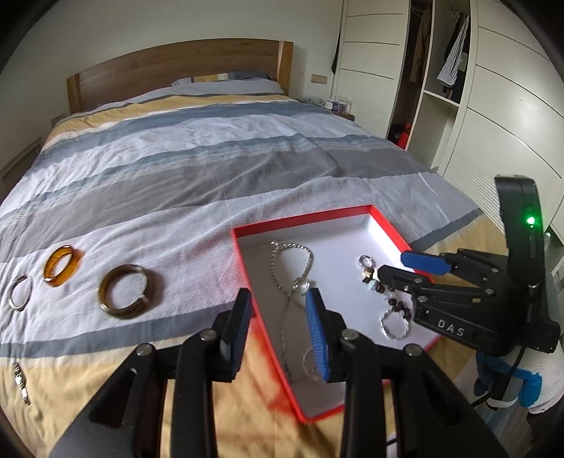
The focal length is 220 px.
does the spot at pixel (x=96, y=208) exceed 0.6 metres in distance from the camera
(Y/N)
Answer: N
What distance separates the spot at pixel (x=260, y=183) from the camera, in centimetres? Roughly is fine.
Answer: 37 centimetres
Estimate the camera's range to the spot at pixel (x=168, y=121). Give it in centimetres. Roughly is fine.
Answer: 72 centimetres
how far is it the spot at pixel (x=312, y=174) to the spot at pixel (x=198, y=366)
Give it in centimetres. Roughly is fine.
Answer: 40 centimetres
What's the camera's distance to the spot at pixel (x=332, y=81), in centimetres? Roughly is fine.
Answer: 166 centimetres
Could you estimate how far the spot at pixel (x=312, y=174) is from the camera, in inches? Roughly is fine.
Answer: 16 inches
